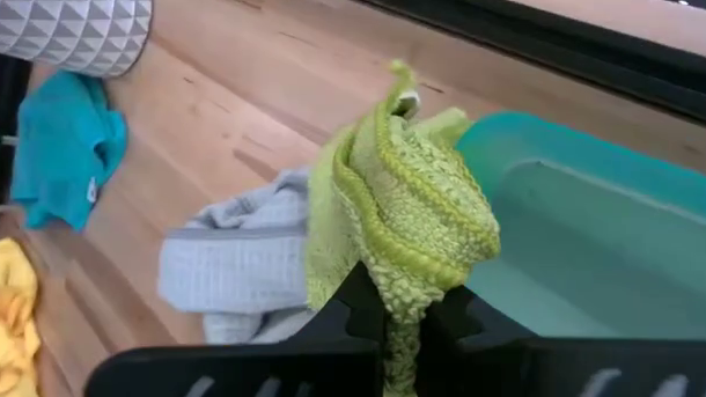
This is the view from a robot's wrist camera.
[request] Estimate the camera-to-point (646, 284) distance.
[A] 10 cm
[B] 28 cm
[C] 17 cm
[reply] C
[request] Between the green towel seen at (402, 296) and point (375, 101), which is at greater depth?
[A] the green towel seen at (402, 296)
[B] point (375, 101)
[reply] B
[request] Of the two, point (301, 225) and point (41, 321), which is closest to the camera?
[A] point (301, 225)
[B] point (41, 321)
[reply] A
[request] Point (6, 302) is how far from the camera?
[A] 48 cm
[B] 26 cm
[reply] A
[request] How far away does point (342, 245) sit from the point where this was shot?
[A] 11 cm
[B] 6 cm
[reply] A
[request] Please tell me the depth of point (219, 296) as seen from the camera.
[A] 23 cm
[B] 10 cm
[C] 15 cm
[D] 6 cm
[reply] A
